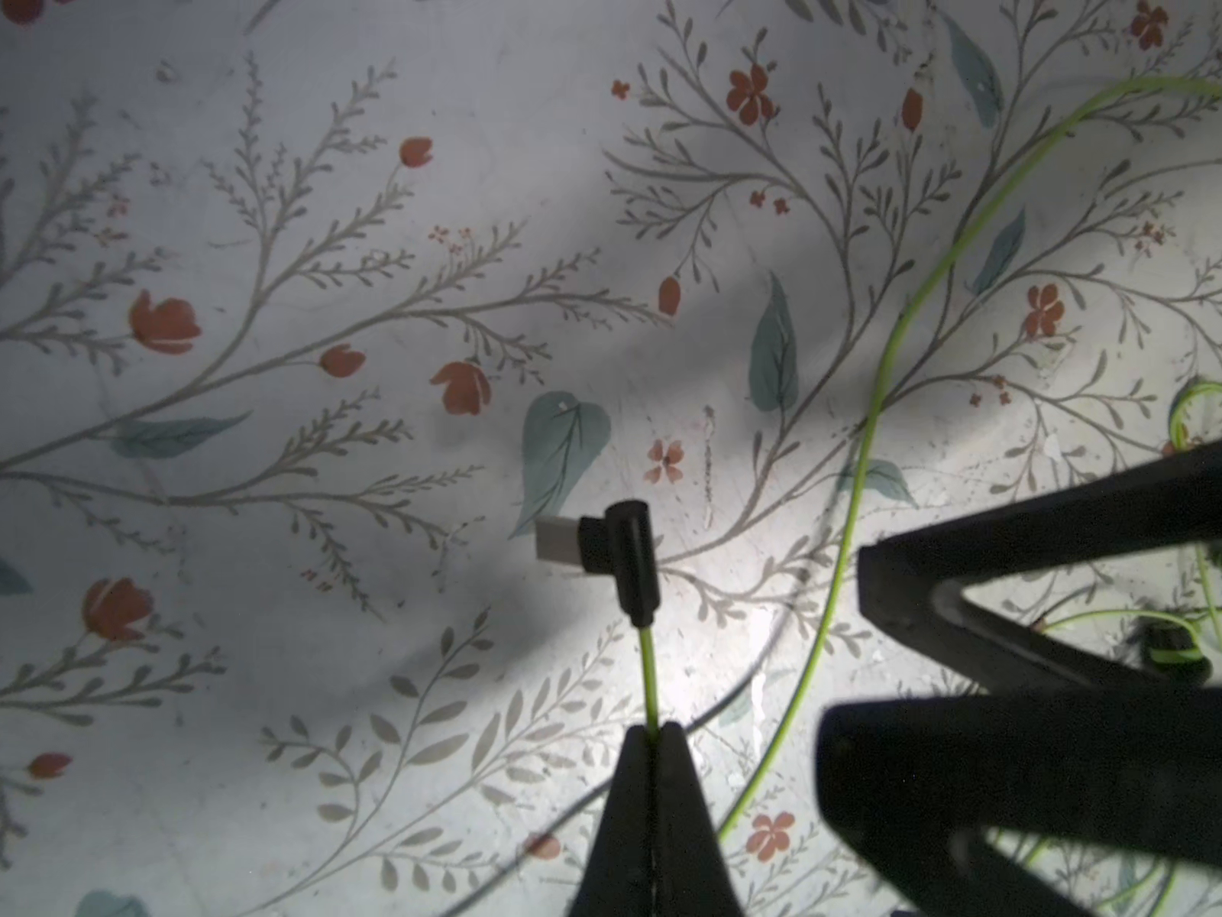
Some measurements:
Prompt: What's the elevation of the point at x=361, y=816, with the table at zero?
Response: 0.0 cm

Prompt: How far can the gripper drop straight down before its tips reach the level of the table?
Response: 3.4 cm

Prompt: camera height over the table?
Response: 12.2 cm

